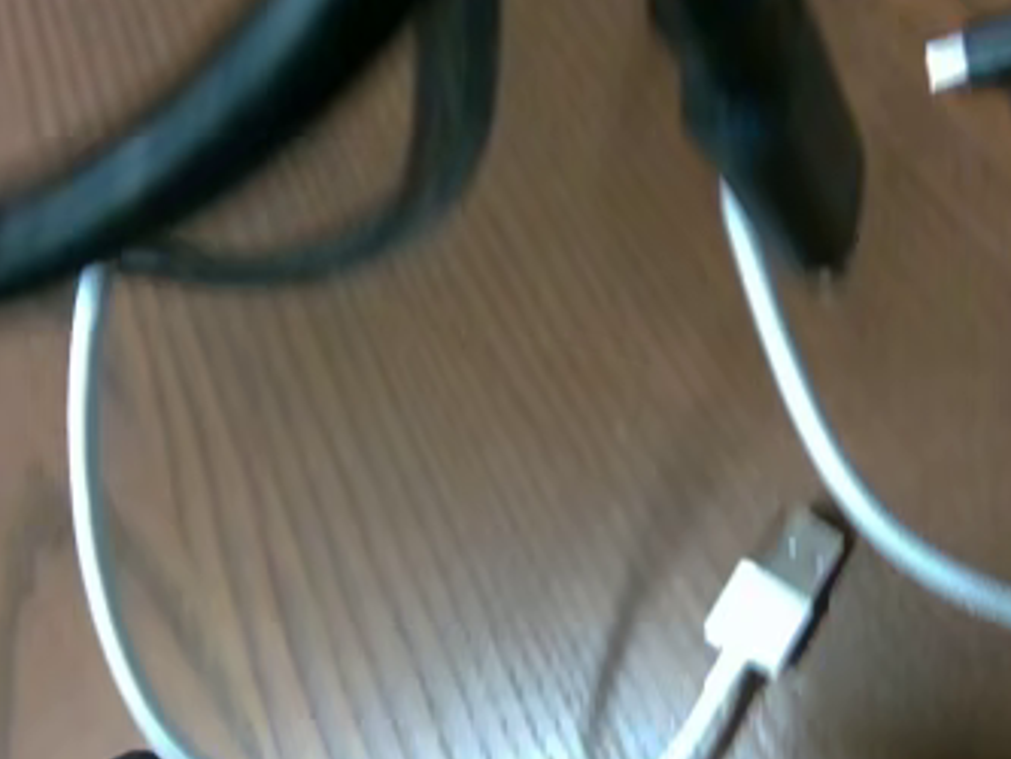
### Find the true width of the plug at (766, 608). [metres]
Something like 0.016 metres.

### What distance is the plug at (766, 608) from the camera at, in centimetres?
Roughly 16.9 centimetres.

